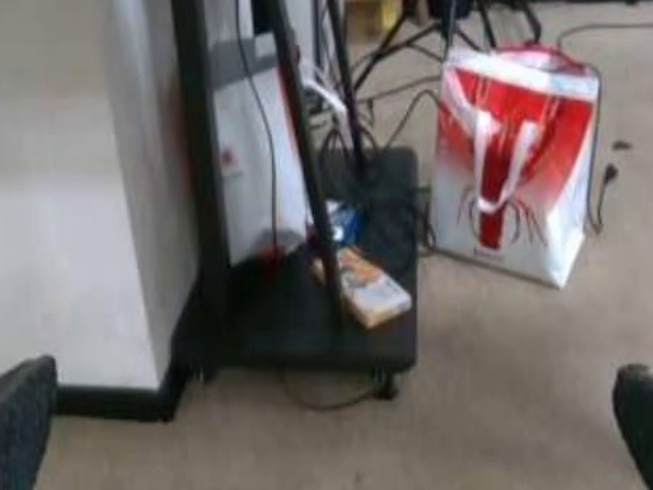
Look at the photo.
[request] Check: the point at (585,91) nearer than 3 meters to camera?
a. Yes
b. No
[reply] a
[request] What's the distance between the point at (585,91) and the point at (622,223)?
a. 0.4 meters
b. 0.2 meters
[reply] a
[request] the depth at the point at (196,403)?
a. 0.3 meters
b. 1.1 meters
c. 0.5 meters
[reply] b
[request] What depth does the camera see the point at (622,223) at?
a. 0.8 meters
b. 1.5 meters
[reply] b
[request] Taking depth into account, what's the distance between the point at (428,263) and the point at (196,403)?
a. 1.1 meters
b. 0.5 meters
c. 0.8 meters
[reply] b
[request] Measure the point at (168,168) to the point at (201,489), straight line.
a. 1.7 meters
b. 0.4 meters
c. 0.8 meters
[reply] b
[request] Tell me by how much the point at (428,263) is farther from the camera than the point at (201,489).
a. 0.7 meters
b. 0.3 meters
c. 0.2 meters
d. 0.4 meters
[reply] d
